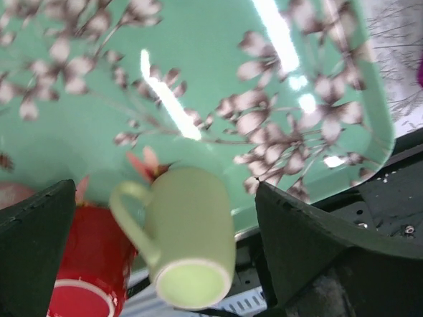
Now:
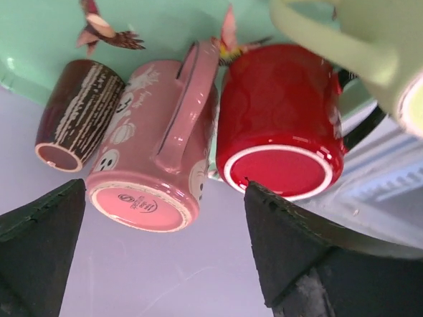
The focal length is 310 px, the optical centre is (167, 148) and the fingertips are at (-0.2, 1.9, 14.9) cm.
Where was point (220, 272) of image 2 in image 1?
out of view
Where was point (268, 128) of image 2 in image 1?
[82, 267]
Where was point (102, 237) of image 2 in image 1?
out of view
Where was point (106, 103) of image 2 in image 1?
out of view
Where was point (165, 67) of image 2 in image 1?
[22, 191]
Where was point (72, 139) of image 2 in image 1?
out of view
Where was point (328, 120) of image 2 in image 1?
[121, 273]
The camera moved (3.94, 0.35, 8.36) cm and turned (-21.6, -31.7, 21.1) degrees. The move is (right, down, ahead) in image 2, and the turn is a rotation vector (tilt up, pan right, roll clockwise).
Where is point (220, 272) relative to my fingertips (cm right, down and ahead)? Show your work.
Match in image 1: out of view, so can't triangulate
Depth ≈ 31.8 cm
Right of the camera = (x - centre x) × depth / focal length = (220 - 167) × 31.8 / 310 = 5.4 cm
Down from the camera = (y - centre y) × depth / focal length = (272 - 148) × 31.8 / 310 = 12.7 cm
From the fingertips = (right, down, depth) - fingertips = (5.4, 12.7, 31.8) - (-0.2, 1.9, 14.9) = (5.6, 10.8, 16.9) cm
Between the fingers? no
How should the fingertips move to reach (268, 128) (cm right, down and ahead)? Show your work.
Match in image 1: (82, 267)
Lens distortion: small, but there's too little parallax to triangulate reliably
Depth ≈ 18.6 cm
Right of the camera = (x - centre x) × depth / focal length = (268 - 167) × 18.6 / 310 = 6.1 cm
Down from the camera = (y - centre y) × depth / focal length = (128 - 148) × 18.6 / 310 = -1.2 cm
From the fingertips = (right, down, depth) - fingertips = (6.1, -1.2, 18.6) - (-0.2, 1.9, 14.9) = (6.3, -3.1, 3.7) cm
Between the fingers? no
